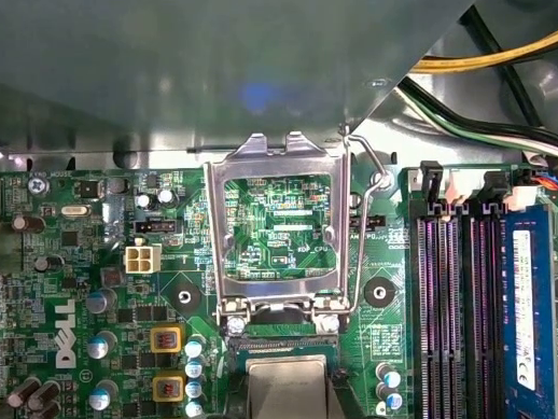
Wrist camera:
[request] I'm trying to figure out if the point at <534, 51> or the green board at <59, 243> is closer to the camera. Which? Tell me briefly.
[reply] The point at <534, 51>, by the look of it.
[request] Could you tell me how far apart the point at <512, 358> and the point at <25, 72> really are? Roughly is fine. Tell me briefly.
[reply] Just about 0.17 m.
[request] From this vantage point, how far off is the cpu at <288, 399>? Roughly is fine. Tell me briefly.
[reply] Maybe 0.15 m.
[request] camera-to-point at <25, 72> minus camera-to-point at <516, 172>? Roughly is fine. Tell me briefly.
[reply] -0.08 m, approximately.
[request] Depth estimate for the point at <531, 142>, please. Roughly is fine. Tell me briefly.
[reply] Maybe 0.17 m.
